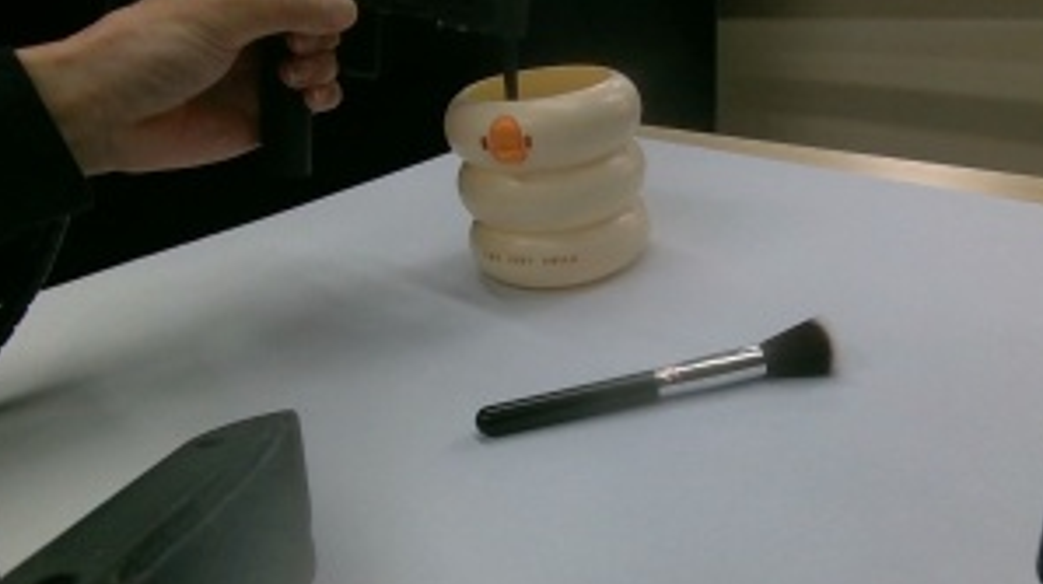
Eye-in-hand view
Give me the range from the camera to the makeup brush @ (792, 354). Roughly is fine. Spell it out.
thirty-one centimetres
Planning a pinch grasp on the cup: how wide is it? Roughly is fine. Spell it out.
nine centimetres
